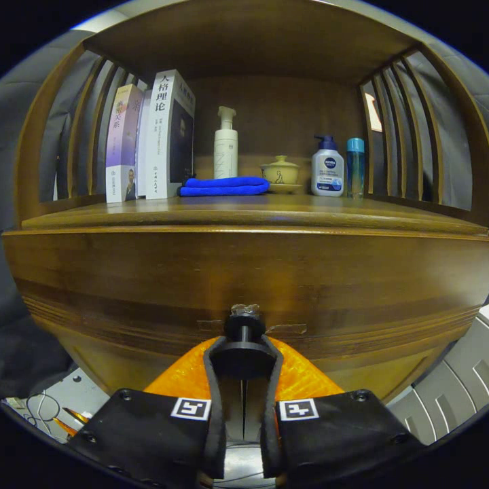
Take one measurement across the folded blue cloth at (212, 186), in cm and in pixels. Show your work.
Actual size ≈ 13.8 cm
Edges: (180, 187), (269, 185)
Size in pixels = sqrt((269 - 180)^2 + (187 - 185)^2) = 89 px
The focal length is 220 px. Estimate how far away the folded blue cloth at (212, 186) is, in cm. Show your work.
Depth = focal length * actual size / size in pixels = 220 * 13.8 / 89 = 34.1 cm
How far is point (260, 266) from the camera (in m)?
0.152
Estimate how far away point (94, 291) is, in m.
0.163
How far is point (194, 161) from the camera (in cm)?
45.2
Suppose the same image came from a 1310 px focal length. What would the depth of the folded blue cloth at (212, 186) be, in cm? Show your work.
Depth = focal length * actual size / size in pixels = 1310 * 13.8 / 89 = 203.1 cm
